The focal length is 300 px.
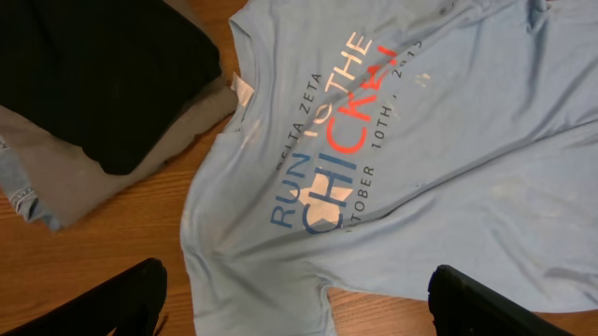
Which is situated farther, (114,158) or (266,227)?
(266,227)

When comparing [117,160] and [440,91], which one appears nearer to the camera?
[117,160]

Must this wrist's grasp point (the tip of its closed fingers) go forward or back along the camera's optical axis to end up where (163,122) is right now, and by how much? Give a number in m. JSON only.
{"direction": "forward", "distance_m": 0.255}

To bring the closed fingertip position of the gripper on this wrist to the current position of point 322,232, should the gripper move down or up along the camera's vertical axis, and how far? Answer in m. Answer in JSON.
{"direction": "down", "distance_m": 0.058}

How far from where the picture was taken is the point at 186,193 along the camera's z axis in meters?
0.437

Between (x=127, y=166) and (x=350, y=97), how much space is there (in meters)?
0.303

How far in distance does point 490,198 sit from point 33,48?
0.580 metres

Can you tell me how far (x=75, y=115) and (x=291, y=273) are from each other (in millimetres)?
328

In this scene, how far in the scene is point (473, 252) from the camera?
432 mm

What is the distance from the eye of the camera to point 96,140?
0.332m

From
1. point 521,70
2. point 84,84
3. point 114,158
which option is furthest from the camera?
point 521,70

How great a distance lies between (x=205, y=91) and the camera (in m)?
0.393

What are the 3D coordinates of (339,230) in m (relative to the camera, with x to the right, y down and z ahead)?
(0.056, 0.088, 0.433)

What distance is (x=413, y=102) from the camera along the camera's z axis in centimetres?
43.1

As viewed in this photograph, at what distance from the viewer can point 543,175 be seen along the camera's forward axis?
0.429 metres

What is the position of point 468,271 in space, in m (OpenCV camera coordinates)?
(0.242, 0.148, 0.433)

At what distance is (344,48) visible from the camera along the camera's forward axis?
1.416ft

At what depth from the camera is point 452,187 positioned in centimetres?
42.9

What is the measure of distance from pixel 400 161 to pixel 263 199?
0.203m

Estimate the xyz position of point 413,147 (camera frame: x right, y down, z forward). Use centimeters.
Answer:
(16.2, -3.1, 43.2)

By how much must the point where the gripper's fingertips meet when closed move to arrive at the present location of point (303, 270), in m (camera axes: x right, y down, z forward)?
(0.005, 0.112, 0.340)

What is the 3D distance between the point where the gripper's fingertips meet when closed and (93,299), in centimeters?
5.3

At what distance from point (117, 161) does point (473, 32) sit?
19.76 inches

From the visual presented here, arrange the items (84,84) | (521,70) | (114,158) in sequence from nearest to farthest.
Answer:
1. (84,84)
2. (114,158)
3. (521,70)

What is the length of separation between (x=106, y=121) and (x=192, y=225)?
7.09 inches

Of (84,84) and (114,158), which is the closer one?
(84,84)

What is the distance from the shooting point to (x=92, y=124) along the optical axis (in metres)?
0.325
